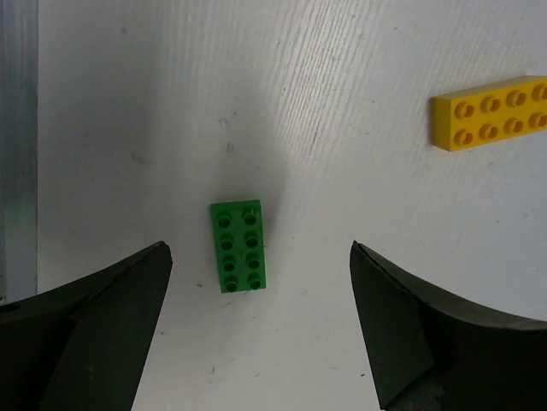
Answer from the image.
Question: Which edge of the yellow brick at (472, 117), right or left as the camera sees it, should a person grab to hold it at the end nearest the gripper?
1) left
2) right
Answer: 1

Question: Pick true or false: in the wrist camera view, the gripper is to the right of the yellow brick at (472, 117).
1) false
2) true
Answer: 1

